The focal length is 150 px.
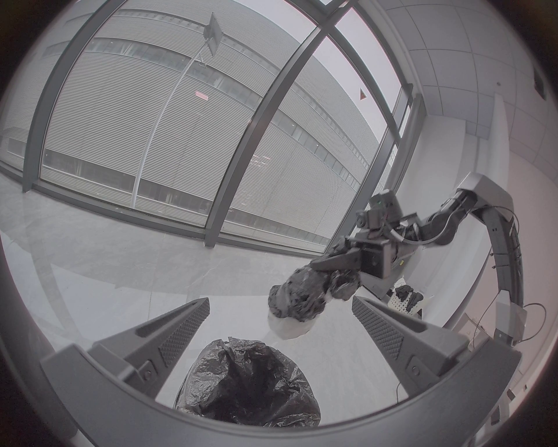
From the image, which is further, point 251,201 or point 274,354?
point 251,201

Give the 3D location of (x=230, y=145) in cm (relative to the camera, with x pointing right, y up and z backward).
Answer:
(-30.2, 48.7, -84.6)

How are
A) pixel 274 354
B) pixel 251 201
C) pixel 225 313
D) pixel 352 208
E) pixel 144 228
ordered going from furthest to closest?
pixel 352 208 → pixel 251 201 → pixel 144 228 → pixel 225 313 → pixel 274 354

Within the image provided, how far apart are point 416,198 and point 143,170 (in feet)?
8.805

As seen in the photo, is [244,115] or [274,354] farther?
[244,115]

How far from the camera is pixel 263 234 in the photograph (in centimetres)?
128.2

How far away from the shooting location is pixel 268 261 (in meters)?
1.128

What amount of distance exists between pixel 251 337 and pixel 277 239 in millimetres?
940

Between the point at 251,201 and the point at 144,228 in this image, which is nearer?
the point at 144,228

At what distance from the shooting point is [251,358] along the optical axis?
0.786 feet

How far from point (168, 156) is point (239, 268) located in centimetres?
79.3

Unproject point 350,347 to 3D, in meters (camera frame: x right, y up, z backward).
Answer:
(0.375, -0.647, -0.606)

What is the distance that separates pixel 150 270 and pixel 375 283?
6.345 feet

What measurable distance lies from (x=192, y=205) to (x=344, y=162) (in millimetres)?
1382

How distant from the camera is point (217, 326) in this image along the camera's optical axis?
47.2 cm

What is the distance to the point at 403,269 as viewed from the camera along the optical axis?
126.8cm

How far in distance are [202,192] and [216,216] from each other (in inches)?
7.61

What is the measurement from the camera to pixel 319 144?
112.6 cm

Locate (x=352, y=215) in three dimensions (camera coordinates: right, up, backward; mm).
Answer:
(890, 103, -1701)

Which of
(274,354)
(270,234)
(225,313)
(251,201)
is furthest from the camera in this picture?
(270,234)

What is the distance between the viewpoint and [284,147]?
1.007m

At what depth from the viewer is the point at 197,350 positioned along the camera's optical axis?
35.3cm

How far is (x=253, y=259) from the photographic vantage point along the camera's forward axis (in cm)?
105.7
